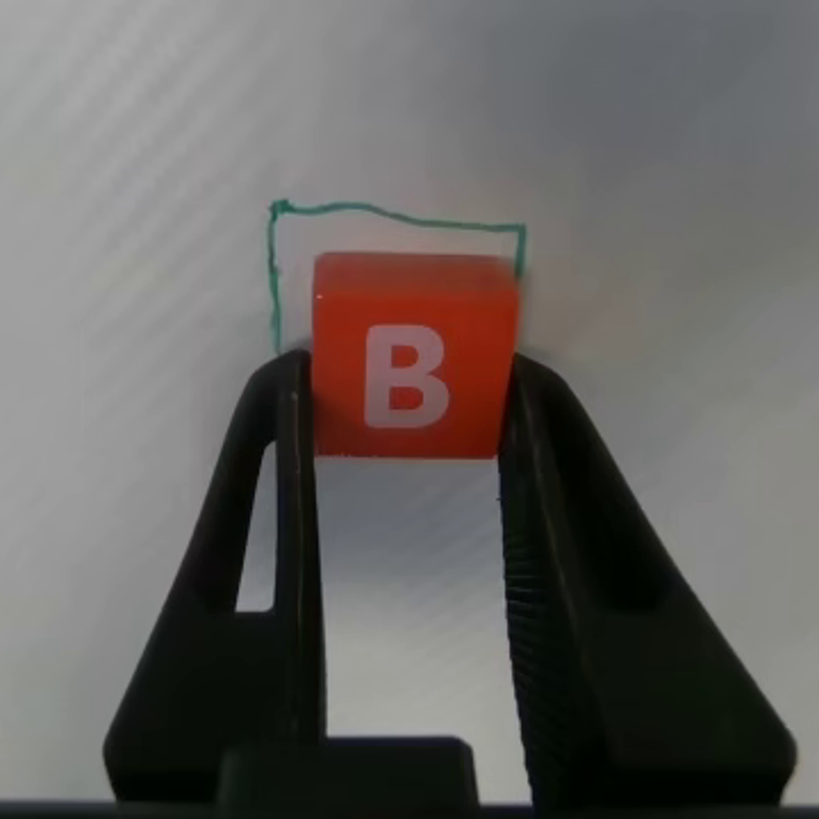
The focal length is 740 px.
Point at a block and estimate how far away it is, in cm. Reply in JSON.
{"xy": [412, 315], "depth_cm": 10.6}
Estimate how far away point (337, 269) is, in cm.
11.1
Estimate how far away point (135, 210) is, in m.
0.114
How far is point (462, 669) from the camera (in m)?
0.167
